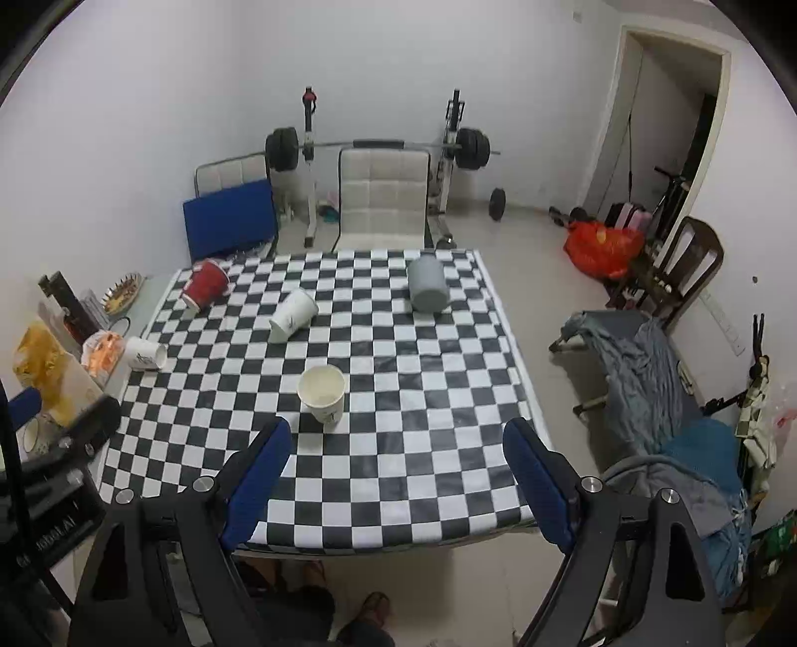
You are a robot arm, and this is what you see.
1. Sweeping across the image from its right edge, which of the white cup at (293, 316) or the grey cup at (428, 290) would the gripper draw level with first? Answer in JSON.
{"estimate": "the grey cup"}
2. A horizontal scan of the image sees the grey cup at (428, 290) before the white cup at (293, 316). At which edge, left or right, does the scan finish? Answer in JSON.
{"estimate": "left"}
